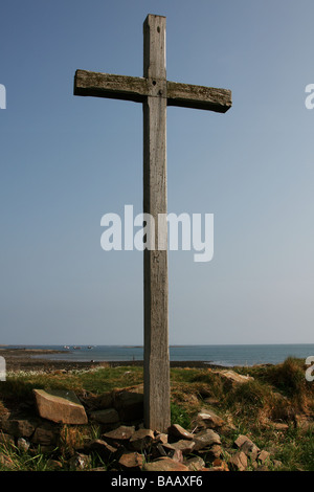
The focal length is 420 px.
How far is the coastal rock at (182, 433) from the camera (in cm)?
568.8
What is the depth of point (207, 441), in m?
5.531
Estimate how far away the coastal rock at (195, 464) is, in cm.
493.6
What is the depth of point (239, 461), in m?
5.074
